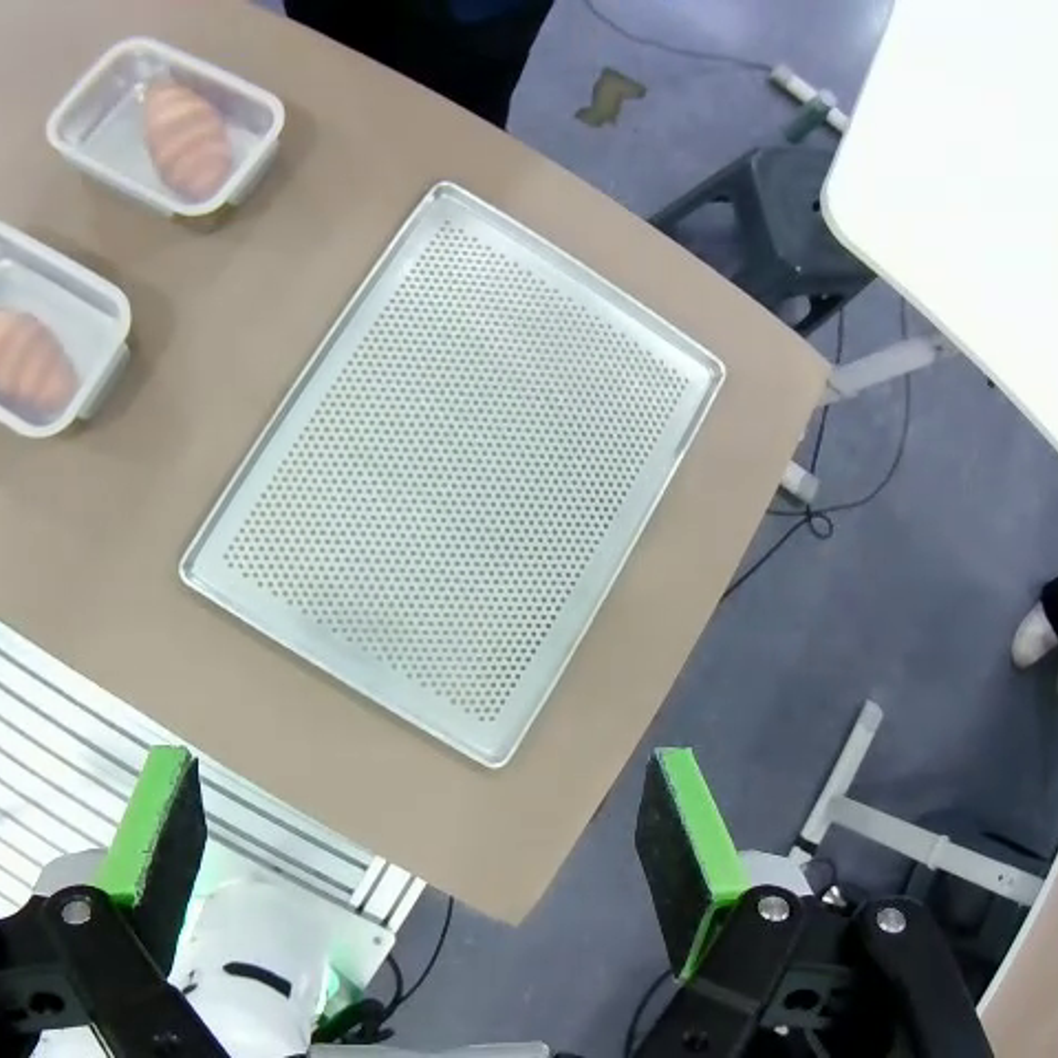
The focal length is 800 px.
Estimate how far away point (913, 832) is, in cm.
135.3
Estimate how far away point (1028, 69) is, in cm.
77.2
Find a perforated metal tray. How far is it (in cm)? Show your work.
Location: (461, 463)
Edges: (335, 676), (585, 269)
Span in the image = √((585 − 335)² + (676 − 269)²) = 478 px
Actual span ≈ 40.7 cm
Depth = focal length × actual span / span in the image = 800 × 40.7 / 478 = 68.1 cm
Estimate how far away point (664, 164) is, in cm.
162.4
